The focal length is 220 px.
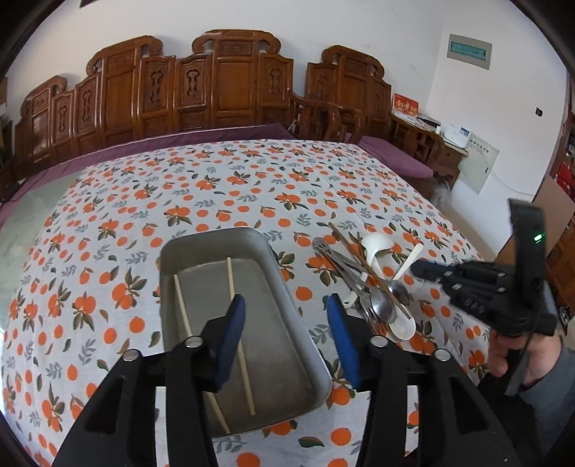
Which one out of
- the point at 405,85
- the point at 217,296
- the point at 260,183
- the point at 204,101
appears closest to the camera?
the point at 217,296

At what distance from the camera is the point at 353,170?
57.4 cm

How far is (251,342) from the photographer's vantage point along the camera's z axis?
212 millimetres

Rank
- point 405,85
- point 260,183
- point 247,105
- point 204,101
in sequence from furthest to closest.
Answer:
point 405,85 > point 247,105 > point 204,101 > point 260,183

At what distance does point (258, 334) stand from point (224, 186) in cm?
30.8

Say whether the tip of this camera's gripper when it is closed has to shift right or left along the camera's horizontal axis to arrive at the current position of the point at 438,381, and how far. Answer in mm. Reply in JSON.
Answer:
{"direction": "right", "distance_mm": 48}

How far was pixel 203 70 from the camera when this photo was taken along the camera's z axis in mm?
892

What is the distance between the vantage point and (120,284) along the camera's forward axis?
22.9 cm

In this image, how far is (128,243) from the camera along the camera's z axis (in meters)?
0.282

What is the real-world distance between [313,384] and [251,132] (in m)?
1.154

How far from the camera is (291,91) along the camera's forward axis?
1.115 metres

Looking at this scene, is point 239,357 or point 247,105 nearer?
point 239,357

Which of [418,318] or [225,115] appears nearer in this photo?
[418,318]

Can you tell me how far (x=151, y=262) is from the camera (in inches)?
10.42

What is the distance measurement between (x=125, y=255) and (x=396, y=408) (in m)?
0.350

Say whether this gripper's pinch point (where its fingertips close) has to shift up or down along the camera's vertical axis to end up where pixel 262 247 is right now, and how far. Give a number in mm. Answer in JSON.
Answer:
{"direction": "up", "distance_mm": 31}

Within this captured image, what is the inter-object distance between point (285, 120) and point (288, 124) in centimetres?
4.1

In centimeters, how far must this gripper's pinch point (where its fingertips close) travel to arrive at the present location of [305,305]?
13.2

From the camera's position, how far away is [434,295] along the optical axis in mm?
286

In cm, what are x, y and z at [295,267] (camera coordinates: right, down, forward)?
(1.1, 3.1, 29.6)

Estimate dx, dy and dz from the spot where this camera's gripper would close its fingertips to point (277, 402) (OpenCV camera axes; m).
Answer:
(-0.009, 0.114, 0.039)

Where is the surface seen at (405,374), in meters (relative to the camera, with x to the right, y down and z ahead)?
(0.038, 0.042, 0.054)

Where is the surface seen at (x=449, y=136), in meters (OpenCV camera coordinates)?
(1.362, -0.905, 1.319)

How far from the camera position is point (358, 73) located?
1.141 metres

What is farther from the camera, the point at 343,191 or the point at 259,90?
the point at 259,90

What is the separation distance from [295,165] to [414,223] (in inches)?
12.71

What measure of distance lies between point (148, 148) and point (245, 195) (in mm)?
826
